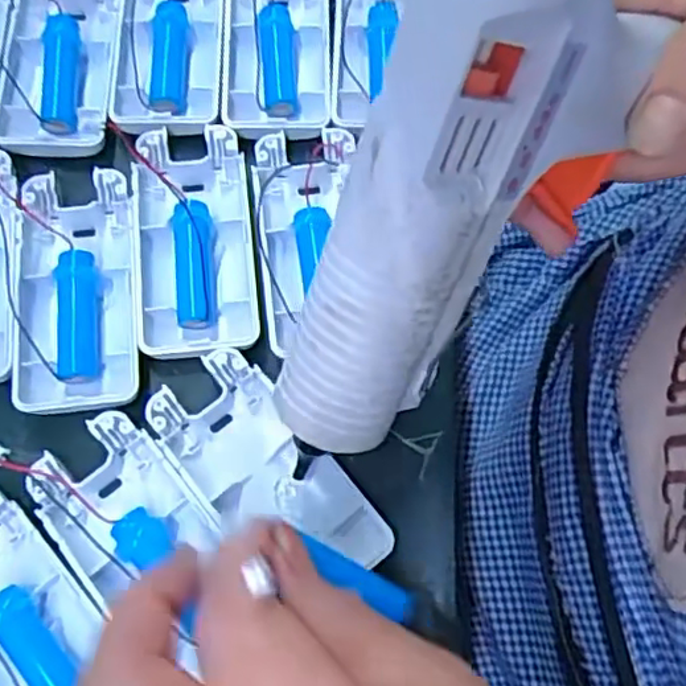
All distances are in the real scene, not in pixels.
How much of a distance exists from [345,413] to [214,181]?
0.425 feet

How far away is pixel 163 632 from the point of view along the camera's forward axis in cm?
17.2

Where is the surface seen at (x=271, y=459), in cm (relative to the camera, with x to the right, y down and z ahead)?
(-2.6, 4.2, 27.6)

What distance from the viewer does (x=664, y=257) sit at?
13.02 inches

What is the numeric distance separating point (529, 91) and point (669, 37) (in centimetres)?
5.8

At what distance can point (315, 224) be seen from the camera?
0.289 metres

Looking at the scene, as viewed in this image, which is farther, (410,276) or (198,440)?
(198,440)

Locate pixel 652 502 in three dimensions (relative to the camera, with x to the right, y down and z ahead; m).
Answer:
(0.108, 0.056, 0.267)

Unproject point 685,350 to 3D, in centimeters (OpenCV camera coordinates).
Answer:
(11.7, 0.3, 25.8)

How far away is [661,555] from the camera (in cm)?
25.3

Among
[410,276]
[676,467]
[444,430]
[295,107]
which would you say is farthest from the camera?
[295,107]

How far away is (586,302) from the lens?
35.5 centimetres

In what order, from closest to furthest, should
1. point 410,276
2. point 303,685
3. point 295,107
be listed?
point 303,685 → point 410,276 → point 295,107

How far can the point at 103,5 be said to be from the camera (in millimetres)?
320

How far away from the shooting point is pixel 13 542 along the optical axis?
0.260 metres

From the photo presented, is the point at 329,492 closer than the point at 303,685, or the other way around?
the point at 303,685

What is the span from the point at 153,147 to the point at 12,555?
0.526 feet

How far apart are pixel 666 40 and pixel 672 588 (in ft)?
0.547

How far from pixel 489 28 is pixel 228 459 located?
0.172 metres

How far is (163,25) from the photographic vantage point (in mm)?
311

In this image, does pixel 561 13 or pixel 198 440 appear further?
pixel 198 440

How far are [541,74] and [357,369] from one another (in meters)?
0.092

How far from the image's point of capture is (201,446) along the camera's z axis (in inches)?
10.70
